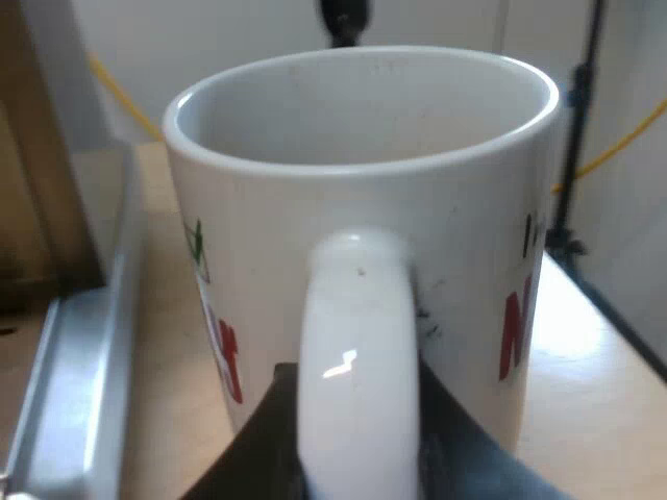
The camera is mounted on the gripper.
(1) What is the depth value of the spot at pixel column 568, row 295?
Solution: About 397 mm.
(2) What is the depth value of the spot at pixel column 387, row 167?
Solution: About 107 mm.
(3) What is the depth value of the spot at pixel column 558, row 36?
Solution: About 1002 mm.
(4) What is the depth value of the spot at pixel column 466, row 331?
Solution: About 133 mm.
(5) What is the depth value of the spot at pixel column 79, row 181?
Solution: About 281 mm.
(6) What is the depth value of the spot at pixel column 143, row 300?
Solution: About 387 mm.
